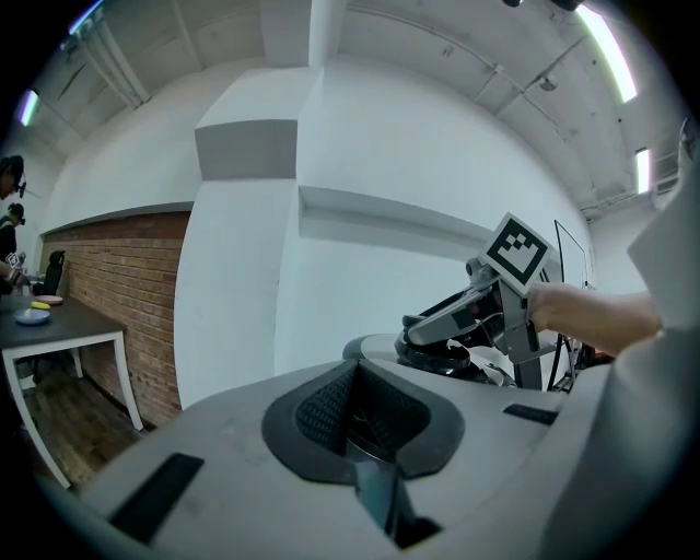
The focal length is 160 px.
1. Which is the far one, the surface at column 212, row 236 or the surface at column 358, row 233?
surface at column 358, row 233
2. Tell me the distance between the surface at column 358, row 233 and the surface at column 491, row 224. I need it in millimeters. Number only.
713
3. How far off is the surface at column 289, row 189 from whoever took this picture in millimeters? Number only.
501
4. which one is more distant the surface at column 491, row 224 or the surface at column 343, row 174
surface at column 491, row 224
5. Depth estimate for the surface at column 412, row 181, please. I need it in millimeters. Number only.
624
